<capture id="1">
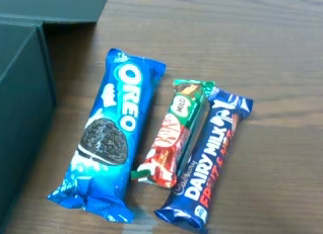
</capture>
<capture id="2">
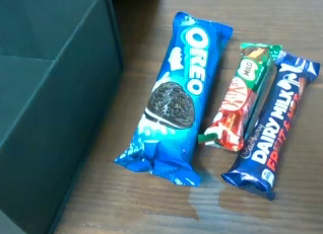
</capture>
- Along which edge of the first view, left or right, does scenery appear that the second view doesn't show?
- right
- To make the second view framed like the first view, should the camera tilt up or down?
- up
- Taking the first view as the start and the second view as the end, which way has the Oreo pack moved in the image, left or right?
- right
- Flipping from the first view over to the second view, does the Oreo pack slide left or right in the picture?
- right
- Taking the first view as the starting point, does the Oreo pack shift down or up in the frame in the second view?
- up
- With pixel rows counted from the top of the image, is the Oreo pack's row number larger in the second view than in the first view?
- no
